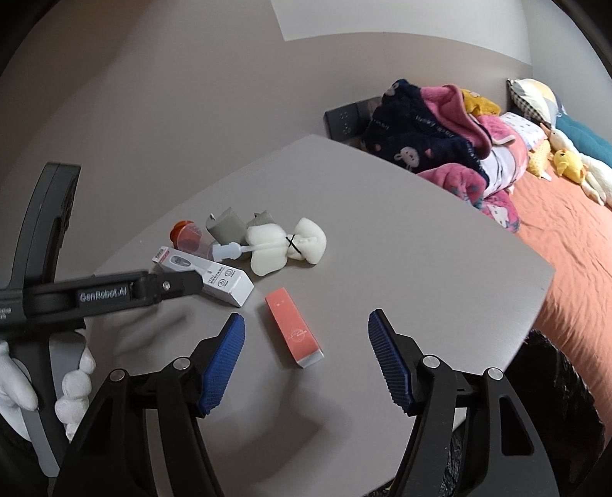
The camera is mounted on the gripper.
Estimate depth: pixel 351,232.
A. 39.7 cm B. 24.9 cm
B
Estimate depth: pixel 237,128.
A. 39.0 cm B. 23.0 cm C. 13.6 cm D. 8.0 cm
A
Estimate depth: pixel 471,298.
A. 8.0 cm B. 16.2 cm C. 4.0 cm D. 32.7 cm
B
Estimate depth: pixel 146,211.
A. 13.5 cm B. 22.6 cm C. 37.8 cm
C
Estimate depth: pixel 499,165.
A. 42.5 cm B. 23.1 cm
A
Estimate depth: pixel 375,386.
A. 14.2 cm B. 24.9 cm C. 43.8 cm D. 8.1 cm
A
